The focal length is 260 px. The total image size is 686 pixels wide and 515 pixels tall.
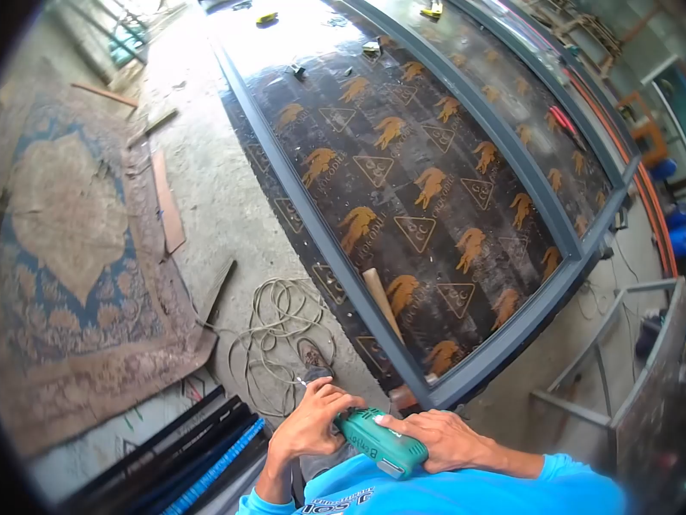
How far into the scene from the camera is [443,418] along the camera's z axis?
0.997ft

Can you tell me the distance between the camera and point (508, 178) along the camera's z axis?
55.4cm

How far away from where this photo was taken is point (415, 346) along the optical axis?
1.669 ft

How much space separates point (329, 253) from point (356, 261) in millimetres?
106

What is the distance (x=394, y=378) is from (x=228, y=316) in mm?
1034

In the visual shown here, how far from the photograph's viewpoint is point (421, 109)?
0.580 metres

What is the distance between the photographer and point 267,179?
1.807 feet

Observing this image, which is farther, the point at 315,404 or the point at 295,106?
the point at 295,106

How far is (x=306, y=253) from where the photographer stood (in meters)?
0.529

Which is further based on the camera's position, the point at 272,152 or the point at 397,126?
the point at 397,126

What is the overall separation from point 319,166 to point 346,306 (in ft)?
1.000

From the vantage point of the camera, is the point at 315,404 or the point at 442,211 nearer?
the point at 315,404

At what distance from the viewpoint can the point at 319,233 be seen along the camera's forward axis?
0.444 m

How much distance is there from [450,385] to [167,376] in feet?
3.742

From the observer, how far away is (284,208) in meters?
0.543

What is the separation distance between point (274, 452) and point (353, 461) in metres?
0.239

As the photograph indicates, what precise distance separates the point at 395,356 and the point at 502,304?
30.1 cm

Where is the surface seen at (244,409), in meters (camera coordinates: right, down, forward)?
(-0.551, 0.821, 1.185)

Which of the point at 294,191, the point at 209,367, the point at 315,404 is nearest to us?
the point at 315,404

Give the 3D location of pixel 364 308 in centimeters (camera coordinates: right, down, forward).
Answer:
(3.4, 8.3, 42.2)

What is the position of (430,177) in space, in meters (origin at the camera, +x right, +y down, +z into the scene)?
(0.195, -0.180, 0.551)

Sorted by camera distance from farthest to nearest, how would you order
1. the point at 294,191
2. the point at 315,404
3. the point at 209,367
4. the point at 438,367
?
the point at 209,367, the point at 438,367, the point at 294,191, the point at 315,404

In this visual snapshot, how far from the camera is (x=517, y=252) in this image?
1.742 ft
